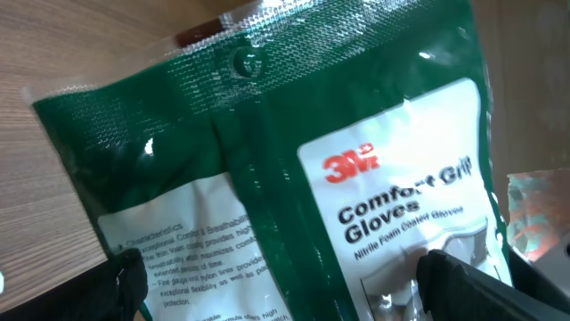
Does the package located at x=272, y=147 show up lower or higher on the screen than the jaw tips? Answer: Higher
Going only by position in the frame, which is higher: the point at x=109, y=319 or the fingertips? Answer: The fingertips
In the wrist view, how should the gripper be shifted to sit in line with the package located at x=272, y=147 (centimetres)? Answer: Left 0.3 cm and up 3.7 cm
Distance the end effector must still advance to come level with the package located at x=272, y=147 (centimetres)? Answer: 1.0 cm
